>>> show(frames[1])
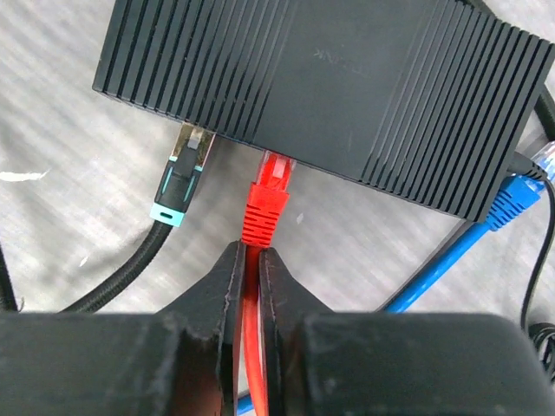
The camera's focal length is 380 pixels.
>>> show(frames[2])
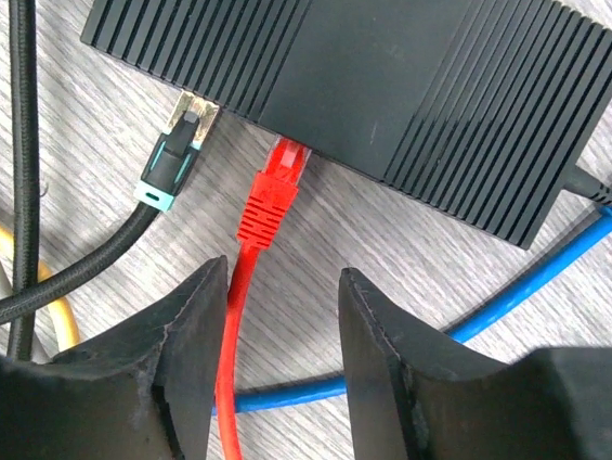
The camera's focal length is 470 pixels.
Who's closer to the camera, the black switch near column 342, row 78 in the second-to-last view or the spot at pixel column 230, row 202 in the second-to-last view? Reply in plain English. The black switch near column 342, row 78 in the second-to-last view, I think.
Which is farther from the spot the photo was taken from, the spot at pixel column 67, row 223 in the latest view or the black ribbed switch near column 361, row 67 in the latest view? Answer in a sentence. The spot at pixel column 67, row 223 in the latest view is the farther one.
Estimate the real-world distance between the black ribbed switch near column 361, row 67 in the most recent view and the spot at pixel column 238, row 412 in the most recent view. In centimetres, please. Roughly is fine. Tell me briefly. Looks like 13 cm.
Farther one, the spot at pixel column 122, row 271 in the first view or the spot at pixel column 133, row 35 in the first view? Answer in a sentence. It would be the spot at pixel column 122, row 271 in the first view.
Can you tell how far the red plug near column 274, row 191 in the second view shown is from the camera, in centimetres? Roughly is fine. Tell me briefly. Depth: 14 cm.
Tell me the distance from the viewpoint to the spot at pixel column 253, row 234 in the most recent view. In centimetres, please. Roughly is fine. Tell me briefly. 14 cm.
